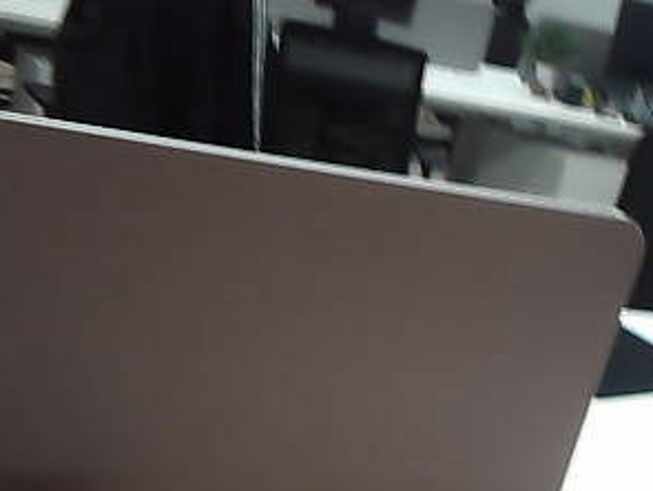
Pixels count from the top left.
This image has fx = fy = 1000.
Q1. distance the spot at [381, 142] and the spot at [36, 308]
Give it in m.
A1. roughly 2.339 metres

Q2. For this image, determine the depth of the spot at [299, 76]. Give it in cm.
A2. roughly 297.4 centimetres

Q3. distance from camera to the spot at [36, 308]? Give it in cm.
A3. roughly 73.1 centimetres

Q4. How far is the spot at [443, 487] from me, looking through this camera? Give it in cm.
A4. roughly 87.3 centimetres

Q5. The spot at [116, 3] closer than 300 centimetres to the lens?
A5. yes

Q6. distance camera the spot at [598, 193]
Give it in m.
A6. roughly 3.620 metres

